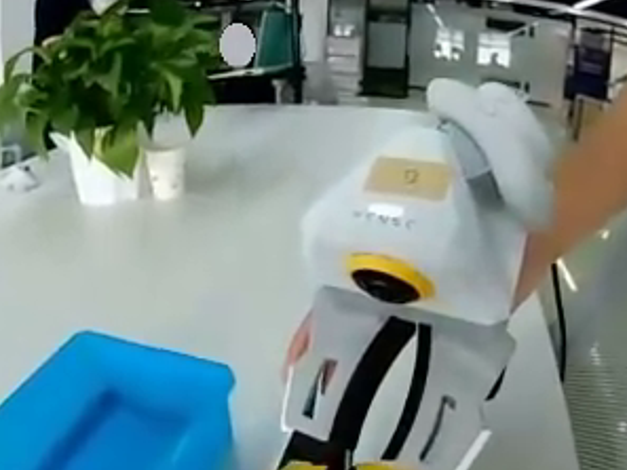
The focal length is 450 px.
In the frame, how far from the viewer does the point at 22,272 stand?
45.2cm

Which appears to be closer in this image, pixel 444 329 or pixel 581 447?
pixel 444 329

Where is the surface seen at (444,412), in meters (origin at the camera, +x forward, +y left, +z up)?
(0.158, -0.051, -0.068)

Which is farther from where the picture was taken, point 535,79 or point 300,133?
point 535,79

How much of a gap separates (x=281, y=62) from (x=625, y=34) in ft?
17.849

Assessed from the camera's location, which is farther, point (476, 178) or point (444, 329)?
point (444, 329)

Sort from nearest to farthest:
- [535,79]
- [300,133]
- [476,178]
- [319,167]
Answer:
1. [476,178]
2. [319,167]
3. [300,133]
4. [535,79]

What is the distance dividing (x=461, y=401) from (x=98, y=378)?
0.795 feet

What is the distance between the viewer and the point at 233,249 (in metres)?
0.511

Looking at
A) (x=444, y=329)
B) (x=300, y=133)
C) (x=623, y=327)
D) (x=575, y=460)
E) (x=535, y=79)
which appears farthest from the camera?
(x=535, y=79)

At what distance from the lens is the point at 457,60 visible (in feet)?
17.673

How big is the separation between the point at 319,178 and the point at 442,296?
651mm

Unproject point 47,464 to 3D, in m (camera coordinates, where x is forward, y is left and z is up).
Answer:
(0.214, 0.169, -0.139)

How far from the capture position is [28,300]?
0.399m

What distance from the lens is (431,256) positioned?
126mm

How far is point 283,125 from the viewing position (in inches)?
51.02

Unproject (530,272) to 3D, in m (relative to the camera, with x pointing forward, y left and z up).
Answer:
(0.199, -0.106, -0.017)

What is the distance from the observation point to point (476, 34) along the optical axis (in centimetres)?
518.7

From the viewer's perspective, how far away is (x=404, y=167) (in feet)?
0.451

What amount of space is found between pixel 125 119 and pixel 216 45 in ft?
0.608

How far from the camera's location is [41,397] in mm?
226

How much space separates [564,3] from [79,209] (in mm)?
6285
